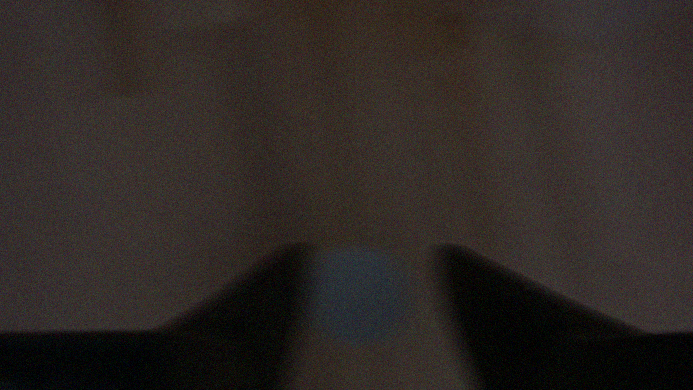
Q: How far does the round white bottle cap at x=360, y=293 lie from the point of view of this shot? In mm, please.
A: About 95 mm from the camera.
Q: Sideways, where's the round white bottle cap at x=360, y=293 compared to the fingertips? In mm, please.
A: Probably 6 mm left.
